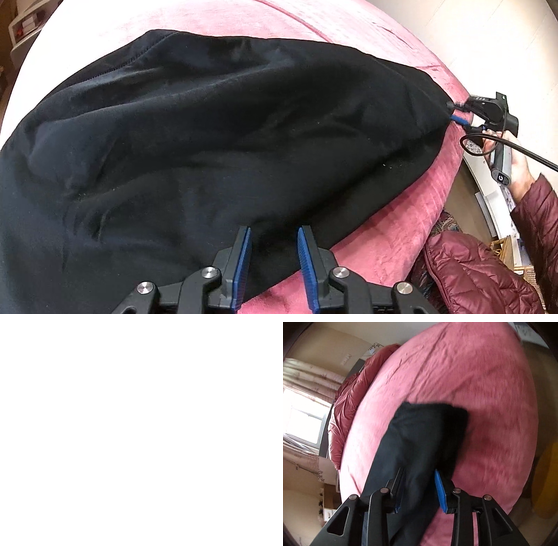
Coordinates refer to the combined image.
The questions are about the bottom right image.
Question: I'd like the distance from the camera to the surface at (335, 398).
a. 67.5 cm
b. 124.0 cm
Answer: b

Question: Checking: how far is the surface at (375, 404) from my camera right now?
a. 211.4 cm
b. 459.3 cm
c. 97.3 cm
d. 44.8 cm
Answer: d

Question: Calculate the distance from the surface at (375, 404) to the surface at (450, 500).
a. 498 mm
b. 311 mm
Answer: a

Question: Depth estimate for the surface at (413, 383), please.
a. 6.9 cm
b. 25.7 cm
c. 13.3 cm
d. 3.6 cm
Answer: b

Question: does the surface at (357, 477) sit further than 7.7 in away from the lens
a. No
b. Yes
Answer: b

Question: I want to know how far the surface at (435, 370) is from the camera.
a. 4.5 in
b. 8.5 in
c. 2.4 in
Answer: b

